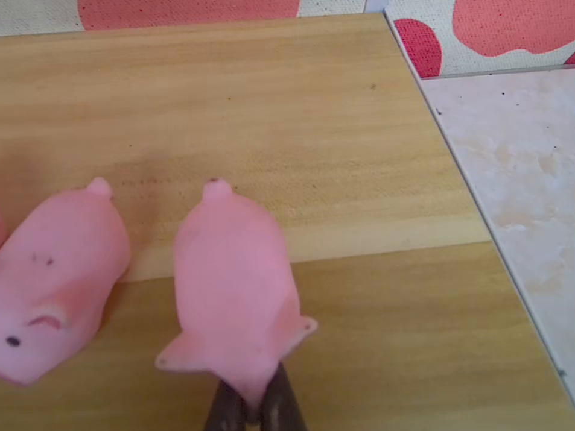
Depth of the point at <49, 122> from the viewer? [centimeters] I'd say 14.8 cm.
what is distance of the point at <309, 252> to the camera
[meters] Close to 0.135 m.
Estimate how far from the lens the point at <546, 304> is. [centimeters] I'd estimate 31.5 cm.
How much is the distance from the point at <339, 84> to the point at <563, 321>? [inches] Best guess: 9.7 in.
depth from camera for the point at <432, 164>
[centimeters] I'd say 15.6 cm.
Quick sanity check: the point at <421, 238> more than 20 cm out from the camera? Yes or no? No.
